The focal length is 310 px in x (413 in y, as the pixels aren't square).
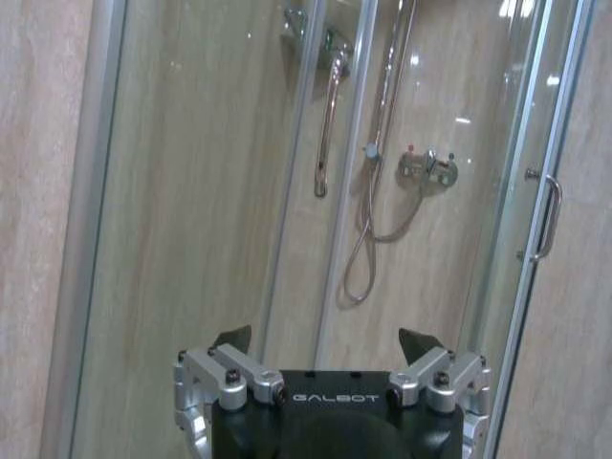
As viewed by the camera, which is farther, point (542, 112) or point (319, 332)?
point (542, 112)

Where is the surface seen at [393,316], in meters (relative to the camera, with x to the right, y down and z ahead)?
(0.315, 0.231, 1.161)

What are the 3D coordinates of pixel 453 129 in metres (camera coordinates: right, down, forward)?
(0.526, -0.286, 1.124)

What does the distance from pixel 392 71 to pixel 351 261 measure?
0.568 meters

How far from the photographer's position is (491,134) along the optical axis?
109.0cm

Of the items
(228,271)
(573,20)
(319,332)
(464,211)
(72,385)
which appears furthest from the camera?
(464,211)

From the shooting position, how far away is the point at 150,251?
1.948 ft

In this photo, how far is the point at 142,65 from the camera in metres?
0.608

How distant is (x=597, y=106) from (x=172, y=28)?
126.3cm

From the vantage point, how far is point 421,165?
3.698ft

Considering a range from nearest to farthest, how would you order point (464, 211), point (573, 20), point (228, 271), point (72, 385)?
1. point (72, 385)
2. point (573, 20)
3. point (228, 271)
4. point (464, 211)

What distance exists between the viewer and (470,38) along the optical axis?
44.03 inches

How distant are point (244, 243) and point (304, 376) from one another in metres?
0.961

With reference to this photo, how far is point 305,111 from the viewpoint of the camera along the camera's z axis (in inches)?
17.75

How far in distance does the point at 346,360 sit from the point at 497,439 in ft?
1.837

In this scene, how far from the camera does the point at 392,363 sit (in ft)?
3.796

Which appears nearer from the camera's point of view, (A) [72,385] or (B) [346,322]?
(A) [72,385]

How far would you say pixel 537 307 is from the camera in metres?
1.032

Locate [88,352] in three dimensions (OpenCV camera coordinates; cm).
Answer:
(-41.9, 16.8, 58.7)

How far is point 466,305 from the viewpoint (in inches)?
43.00

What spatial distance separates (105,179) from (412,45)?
1.078 metres

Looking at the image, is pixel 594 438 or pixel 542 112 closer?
pixel 542 112

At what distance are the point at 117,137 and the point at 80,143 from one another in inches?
2.25
